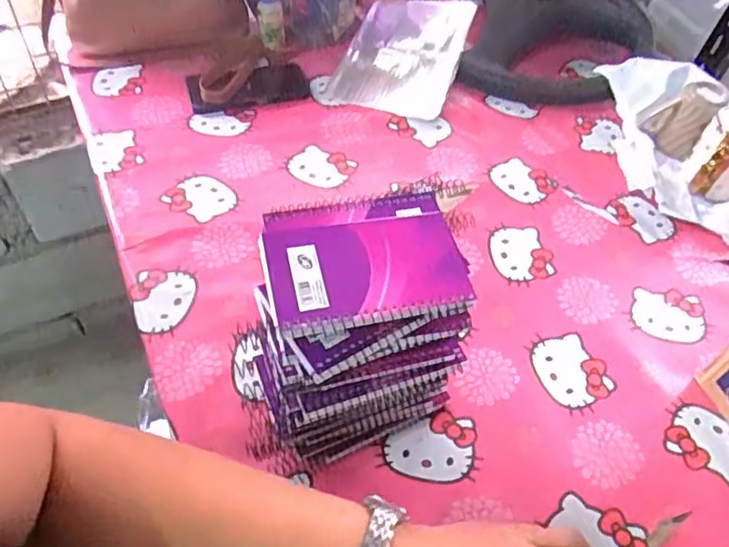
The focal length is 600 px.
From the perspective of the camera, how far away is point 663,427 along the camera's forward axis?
58.0cm

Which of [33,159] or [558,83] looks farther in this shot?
[33,159]

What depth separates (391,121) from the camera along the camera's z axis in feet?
2.713

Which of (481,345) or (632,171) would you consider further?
(632,171)

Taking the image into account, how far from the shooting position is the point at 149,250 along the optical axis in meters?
0.660

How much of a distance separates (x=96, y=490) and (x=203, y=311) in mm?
318

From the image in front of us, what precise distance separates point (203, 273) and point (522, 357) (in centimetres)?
35.3

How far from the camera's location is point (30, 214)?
109.7 centimetres

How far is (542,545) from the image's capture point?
35.4 cm

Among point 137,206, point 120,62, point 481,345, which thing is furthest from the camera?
point 120,62

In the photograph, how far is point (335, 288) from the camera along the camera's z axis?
0.393m

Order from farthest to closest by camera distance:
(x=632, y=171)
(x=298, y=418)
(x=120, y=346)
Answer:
(x=120, y=346) → (x=632, y=171) → (x=298, y=418)

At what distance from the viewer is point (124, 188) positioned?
72.3cm

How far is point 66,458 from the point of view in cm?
32.8

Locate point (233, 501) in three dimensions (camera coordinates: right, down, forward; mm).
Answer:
(-73, 126, 333)

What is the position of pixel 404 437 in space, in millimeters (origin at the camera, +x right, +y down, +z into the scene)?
(37, 153, 557)

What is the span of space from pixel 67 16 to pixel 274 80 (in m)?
0.298

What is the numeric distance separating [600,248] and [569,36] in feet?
1.269

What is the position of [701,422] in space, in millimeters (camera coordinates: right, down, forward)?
(326, 144, 581)

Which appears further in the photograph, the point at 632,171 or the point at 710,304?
the point at 632,171

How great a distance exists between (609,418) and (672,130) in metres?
0.440

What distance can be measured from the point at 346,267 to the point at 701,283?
0.492 metres

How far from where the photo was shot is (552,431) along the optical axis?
0.571 metres
